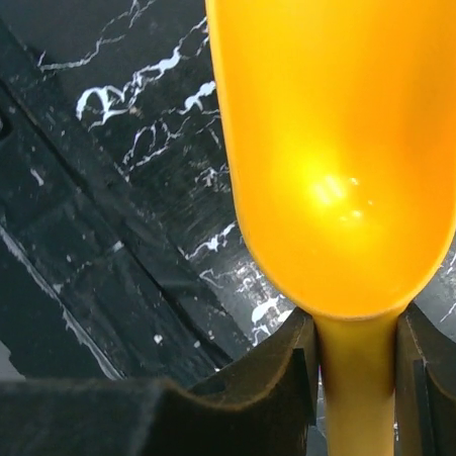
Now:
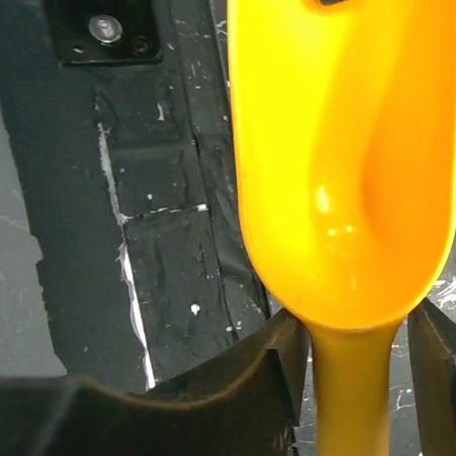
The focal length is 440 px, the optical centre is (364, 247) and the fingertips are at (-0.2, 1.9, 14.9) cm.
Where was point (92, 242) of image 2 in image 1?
[41, 321]
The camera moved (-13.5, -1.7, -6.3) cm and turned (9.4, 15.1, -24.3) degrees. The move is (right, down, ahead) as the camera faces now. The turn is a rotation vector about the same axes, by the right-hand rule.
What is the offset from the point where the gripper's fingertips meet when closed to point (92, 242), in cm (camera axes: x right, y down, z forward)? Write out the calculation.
Match in image 1: (41, 321)
Lens distortion: small
Without the rotation = (41, 321) rotated by (-9.4, -15.1, 24.3) degrees = (-214, 212)
Shift in x = -214 - 92 = -306 px
Pixels from centre = -214 - 364 = -578 px
Depth = (focal length * move right - pixels from centre * move ahead) / shift = (440 * (-13.5) - (-578) * (-6.3)) / (-306) = (-5940 - 3641.4) / (-306) = -9581.4 / (-306) = 31.3 cm
Right of the camera: about -19.6 cm
Down from the camera: about -0.4 cm
From the fingertips = (right, down, depth) - fingertips = (-19.6, -0.4, 31.3) - (-0.2, 1.9, 14.9) = (-19.4, -2.3, 16.4) cm
Would closing now pinch that exact spot? no
